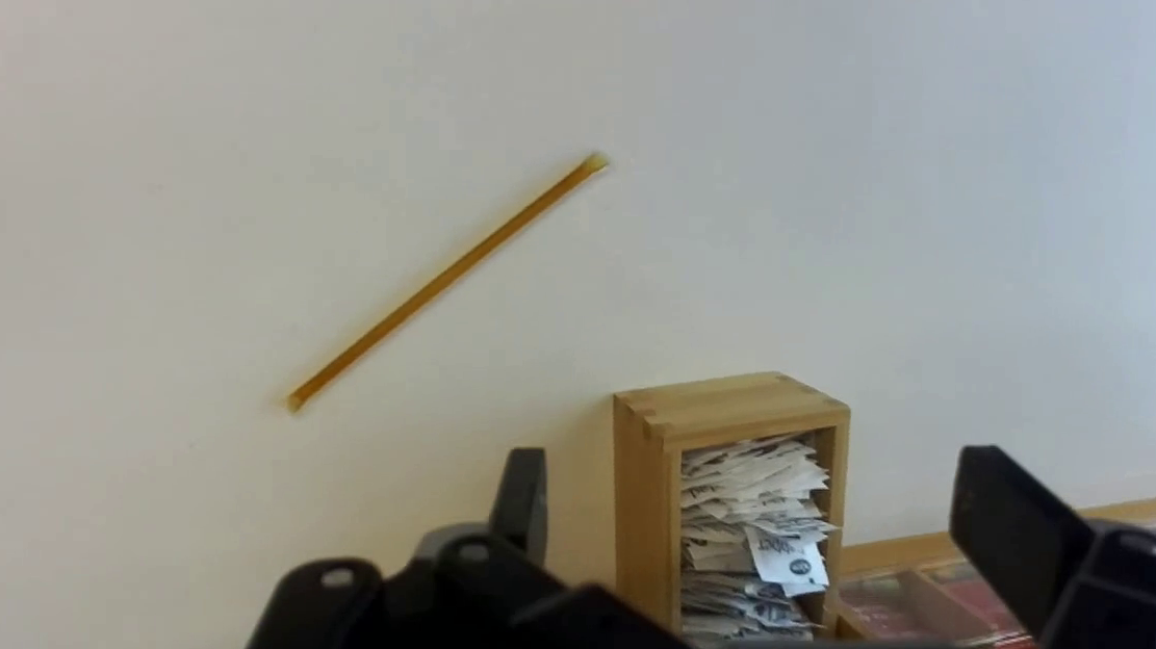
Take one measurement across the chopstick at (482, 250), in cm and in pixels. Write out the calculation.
Real span ~ 16.7 cm
Edges: (287, 406), (602, 156)
Apparent span = sqrt((602 - 287)**2 + (406 - 156)**2) = 402 px
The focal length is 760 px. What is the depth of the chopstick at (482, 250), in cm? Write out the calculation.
Depth = focal length * real span / apparent span = 760 * 16.7 / 402 = 31.6 cm
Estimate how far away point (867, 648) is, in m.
0.097
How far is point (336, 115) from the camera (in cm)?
28.8
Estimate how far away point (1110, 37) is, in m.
0.390
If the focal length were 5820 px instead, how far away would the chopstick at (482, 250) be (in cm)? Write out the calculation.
Depth = focal length * real span / apparent span = 5820 * 16.7 / 402 = 241.8 cm
